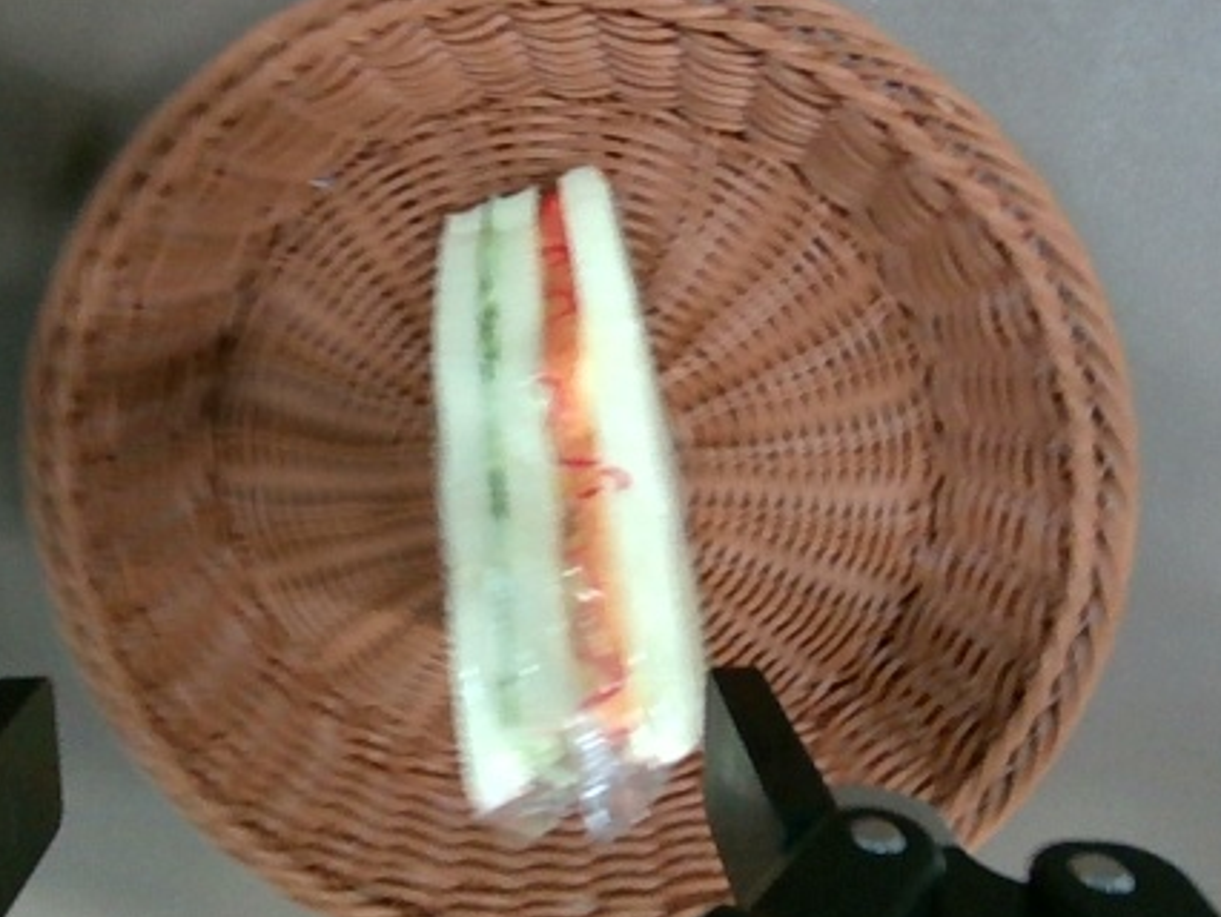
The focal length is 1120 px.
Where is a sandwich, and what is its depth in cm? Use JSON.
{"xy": [560, 502], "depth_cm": 24.6}
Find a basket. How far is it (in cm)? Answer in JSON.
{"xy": [892, 256], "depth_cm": 30.0}
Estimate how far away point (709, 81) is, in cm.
28.3
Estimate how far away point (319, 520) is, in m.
0.346
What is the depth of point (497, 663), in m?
0.233
